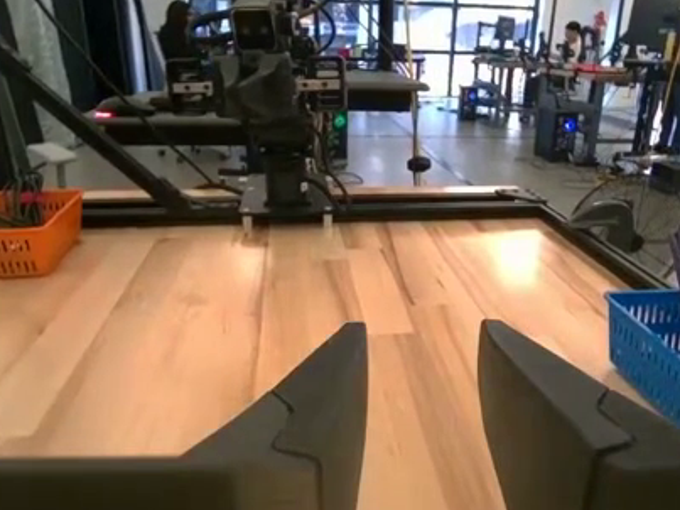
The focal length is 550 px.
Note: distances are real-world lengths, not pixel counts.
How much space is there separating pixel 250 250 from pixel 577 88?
516.2cm

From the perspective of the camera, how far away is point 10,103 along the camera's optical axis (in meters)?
0.698

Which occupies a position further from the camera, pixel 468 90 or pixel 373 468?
pixel 468 90

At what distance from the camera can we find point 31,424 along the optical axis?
373 millimetres

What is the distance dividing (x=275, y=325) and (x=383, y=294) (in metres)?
0.119

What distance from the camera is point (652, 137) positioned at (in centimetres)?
447.6

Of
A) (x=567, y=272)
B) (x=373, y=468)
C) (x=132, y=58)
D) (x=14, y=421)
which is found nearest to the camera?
(x=373, y=468)

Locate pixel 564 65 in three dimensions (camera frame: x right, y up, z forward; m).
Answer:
(2.032, 1.717, 4.785)

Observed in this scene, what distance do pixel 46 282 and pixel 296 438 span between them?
0.594 metres

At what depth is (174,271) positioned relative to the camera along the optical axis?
0.609m

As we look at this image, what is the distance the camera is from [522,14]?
487.0 cm

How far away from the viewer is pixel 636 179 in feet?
13.783

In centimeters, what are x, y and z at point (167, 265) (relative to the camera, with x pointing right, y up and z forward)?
(-18.9, -1.2, 61.9)

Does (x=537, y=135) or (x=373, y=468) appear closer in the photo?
(x=373, y=468)

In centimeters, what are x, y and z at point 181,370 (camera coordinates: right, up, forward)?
(-12.1, -8.9, 42.9)

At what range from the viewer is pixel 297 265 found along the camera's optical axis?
61.9 cm

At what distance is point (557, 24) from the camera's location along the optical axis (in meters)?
4.838

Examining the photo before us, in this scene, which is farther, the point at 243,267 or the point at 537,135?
the point at 537,135

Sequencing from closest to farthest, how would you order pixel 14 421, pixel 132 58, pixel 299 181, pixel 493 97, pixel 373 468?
pixel 373 468 < pixel 14 421 < pixel 299 181 < pixel 132 58 < pixel 493 97

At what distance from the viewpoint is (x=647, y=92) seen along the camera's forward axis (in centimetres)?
430.3

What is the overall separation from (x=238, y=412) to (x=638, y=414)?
0.345 meters

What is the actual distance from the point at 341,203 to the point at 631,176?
424.3cm

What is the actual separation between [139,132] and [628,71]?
14.512 feet
